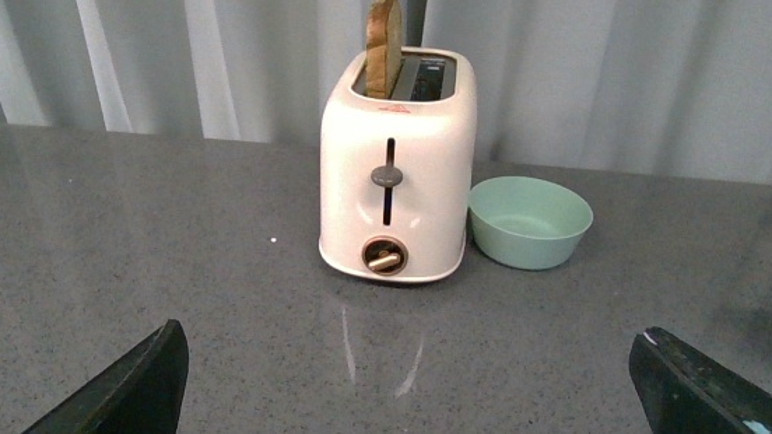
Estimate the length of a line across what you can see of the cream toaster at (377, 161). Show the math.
Real size ≈ 12.2 cm
Edge pixels: (321, 156), (470, 170)
Size in the image = √((470 − 321)² + (170 − 156)²) = 150 px
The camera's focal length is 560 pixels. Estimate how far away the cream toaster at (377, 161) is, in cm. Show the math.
Depth = focal length × real size ÷ size in the image = 560 × 12.2 ÷ 150 = 45.5 cm
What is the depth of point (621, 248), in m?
0.570
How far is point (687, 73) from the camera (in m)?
0.663
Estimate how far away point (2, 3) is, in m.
0.715
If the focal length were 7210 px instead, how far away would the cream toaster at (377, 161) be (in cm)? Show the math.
Depth = focal length × real size ÷ size in the image = 7210 × 12.2 ÷ 150 = 586.4 cm
